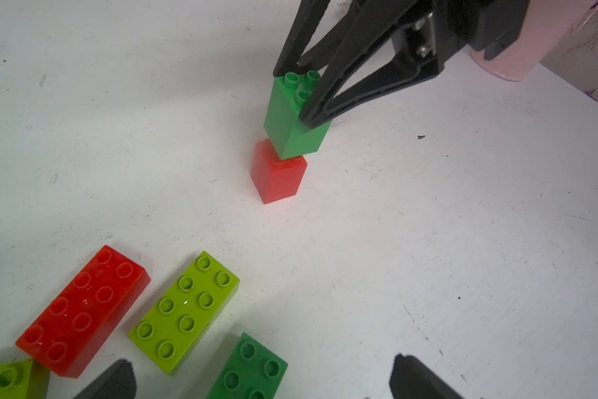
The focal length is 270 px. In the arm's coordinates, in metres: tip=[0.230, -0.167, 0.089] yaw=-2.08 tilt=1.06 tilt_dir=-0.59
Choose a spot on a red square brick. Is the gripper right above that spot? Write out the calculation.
Red square brick: at (277, 175)
Spot straight below the gripper: (250, 384)
Gap right in the image ≈ 0.015 m
Gap up in the image ≈ 0.127 m
Image right, in the arm's axes = (cos(yaw), sin(yaw)) = (cos(-2.08), sin(-2.08)) = (-0.487, -0.873)
Image up, in the arm's axes = (-sin(yaw), cos(yaw)) = (0.873, -0.487)
Move = gap right · image right + gap up · image up = 0.015 · (-0.487, -0.873) + 0.127 · (0.873, -0.487) = (0.104, -0.075) m
New position = tip + move = (0.230, -0.167) + (0.104, -0.075) = (0.334, -0.242) m
Length of the move = √(0.104² + (-0.075)²) = 0.128 m
Lined up (within 0.02 m)? 0.128 ≥ 0.02, so no
